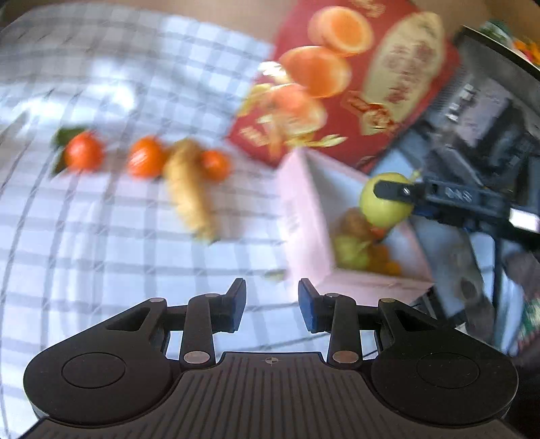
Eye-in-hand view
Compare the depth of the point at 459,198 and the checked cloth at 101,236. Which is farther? the checked cloth at 101,236
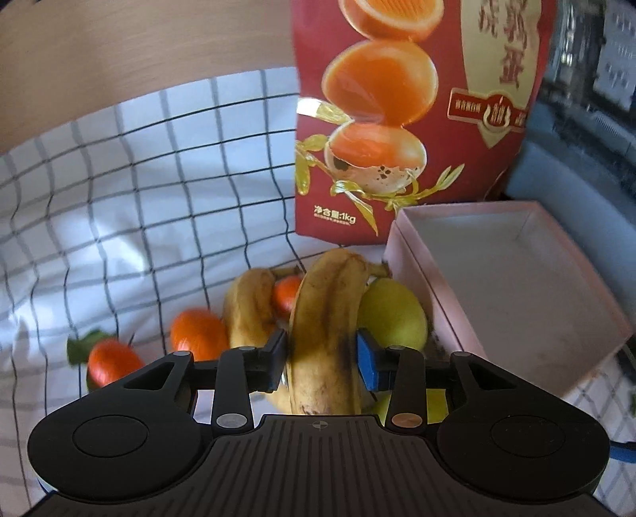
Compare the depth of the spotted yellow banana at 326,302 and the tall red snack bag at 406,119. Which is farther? the tall red snack bag
